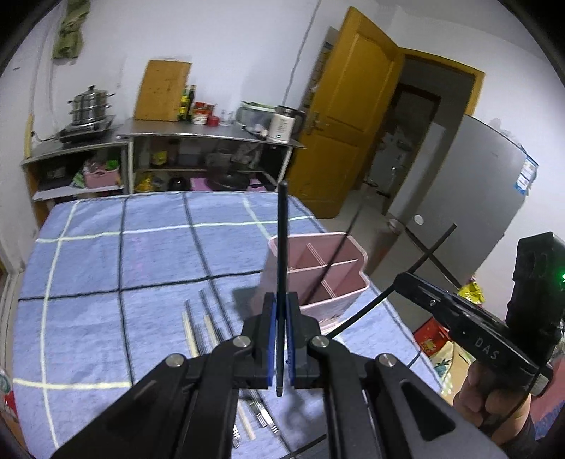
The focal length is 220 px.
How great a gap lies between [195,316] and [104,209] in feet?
1.201

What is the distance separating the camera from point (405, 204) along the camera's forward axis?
2.631 metres

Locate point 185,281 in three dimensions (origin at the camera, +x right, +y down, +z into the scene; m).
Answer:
(-0.160, 0.067, 0.344)

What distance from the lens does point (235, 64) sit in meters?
1.138

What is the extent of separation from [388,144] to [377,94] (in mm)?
2090

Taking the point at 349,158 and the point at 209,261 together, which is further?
the point at 349,158

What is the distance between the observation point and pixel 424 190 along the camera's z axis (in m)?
2.344

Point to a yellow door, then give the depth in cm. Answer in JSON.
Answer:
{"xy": [346, 134], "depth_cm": 159.5}

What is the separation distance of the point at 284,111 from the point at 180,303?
126.8 cm

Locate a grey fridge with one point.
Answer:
(470, 198)

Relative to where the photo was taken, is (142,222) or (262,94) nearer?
(142,222)

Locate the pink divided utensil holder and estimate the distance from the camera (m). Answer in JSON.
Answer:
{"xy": [357, 252], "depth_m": 0.332}

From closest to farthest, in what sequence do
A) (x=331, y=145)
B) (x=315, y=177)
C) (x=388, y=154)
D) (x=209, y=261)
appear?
(x=209, y=261), (x=331, y=145), (x=315, y=177), (x=388, y=154)

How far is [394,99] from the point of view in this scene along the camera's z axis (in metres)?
2.543

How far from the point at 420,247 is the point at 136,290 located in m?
1.249

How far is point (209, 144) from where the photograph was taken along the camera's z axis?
1427 millimetres

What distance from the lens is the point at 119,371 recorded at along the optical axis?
191mm

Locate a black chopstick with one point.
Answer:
(283, 240)

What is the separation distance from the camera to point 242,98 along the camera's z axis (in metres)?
1.355

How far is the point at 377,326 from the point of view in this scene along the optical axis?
38.6cm

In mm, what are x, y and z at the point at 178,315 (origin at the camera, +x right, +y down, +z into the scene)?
(-155, 111, 294)

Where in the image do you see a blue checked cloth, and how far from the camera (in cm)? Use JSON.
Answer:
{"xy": [106, 268], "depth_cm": 29.7}
